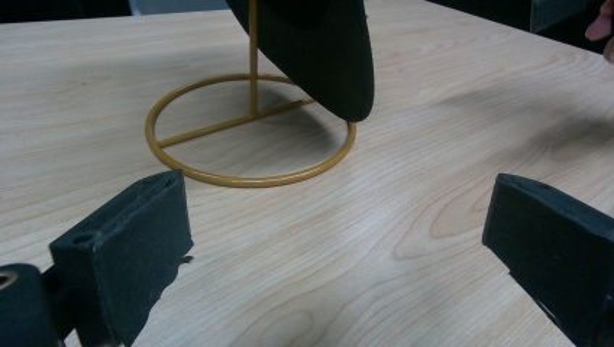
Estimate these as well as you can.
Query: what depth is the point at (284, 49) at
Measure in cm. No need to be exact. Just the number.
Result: 21
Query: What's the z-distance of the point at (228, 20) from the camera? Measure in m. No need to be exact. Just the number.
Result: 0.46
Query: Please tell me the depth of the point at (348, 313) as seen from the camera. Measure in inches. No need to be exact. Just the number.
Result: 5
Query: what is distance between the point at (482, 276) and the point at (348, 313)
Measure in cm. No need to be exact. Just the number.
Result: 7
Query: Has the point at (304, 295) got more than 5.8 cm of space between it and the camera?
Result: Yes.
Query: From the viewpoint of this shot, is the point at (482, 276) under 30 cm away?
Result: Yes.
